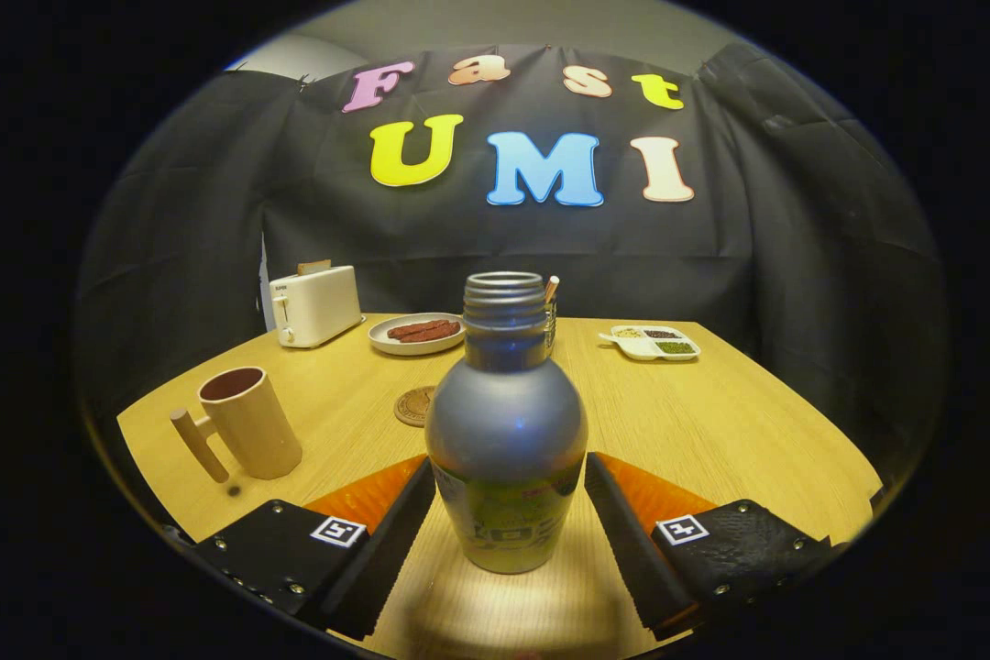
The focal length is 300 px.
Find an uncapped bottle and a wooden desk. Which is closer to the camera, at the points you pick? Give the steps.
Uncapped bottle: pixel (507, 431), depth ≈ 8.8 cm
Wooden desk: pixel (727, 431), depth ≈ 24.0 cm
Compare the depths: 8.8 < 24.0
Closer: uncapped bottle
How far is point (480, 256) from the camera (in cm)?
77.0
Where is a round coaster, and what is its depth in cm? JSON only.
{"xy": [412, 406], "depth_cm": 30.9}
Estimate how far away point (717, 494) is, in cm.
16.6
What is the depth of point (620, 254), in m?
0.700
